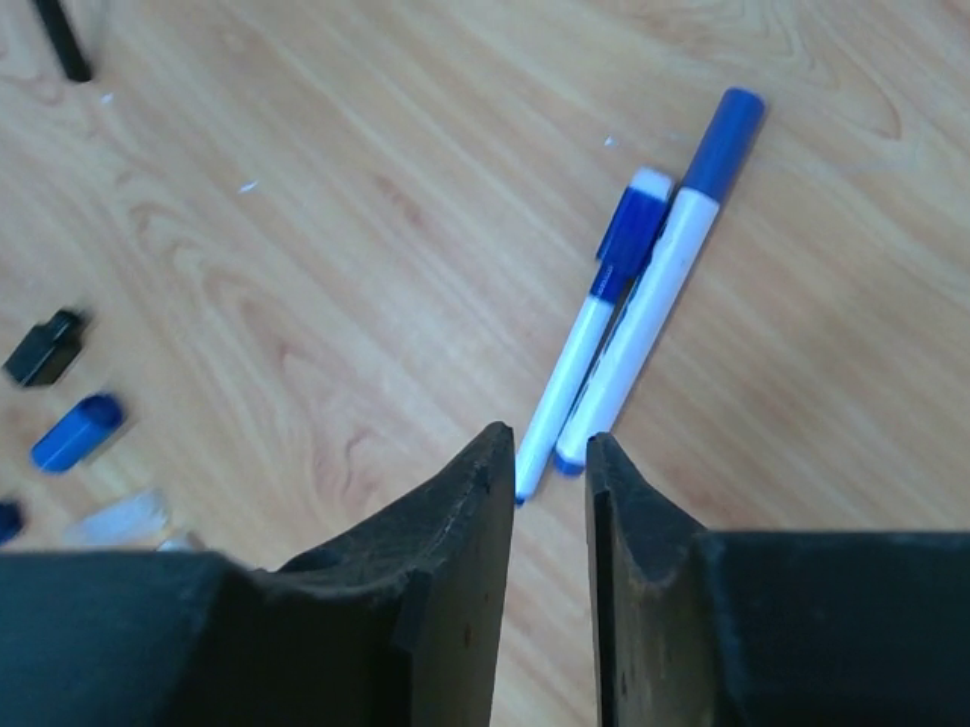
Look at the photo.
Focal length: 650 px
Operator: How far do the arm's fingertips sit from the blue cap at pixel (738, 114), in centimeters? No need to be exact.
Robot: About 10 cm.
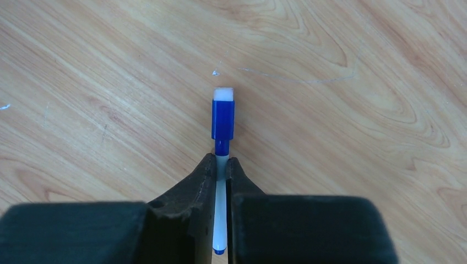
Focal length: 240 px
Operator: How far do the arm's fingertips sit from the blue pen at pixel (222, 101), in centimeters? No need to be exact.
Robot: About 4 cm.
